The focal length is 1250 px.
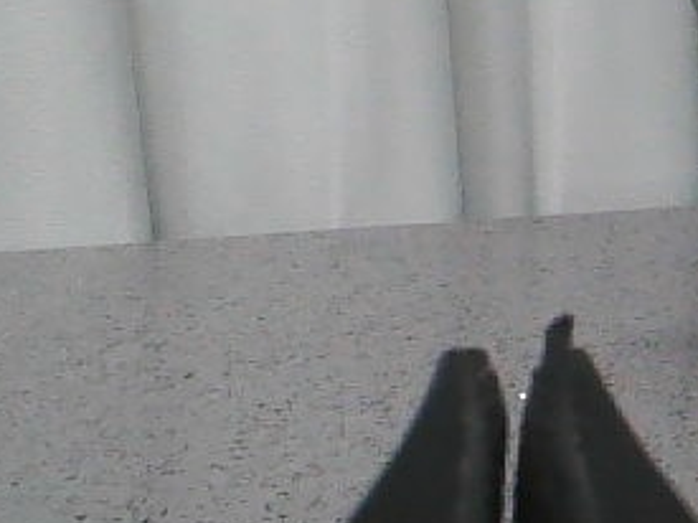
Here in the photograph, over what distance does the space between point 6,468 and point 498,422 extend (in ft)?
1.257

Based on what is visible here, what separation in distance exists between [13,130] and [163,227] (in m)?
0.094

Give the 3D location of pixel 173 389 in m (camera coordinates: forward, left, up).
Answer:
(0.503, 0.065, -0.047)

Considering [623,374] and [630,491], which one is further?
[623,374]

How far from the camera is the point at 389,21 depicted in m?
0.617

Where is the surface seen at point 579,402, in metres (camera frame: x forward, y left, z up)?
(0.100, -0.018, -0.011)

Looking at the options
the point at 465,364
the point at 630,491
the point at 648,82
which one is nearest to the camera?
the point at 630,491

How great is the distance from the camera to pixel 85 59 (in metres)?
0.624

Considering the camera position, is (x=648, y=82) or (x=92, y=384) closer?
(x=92, y=384)

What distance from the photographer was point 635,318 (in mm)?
536

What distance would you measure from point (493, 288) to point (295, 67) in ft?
0.532

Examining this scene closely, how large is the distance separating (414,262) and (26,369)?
0.591 feet

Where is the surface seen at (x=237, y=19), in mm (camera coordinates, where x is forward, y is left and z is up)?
(643, 58, 124)

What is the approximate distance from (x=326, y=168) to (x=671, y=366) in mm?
235

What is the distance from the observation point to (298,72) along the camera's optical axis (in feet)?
2.122

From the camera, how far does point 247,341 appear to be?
0.537 meters

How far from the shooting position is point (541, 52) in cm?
63.8

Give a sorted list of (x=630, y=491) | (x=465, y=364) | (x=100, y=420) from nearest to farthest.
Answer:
1. (x=630, y=491)
2. (x=465, y=364)
3. (x=100, y=420)

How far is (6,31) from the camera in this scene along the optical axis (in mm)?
616

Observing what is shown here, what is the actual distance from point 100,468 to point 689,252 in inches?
11.80

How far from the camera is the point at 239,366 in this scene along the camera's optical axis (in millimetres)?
517

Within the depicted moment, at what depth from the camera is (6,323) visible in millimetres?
572
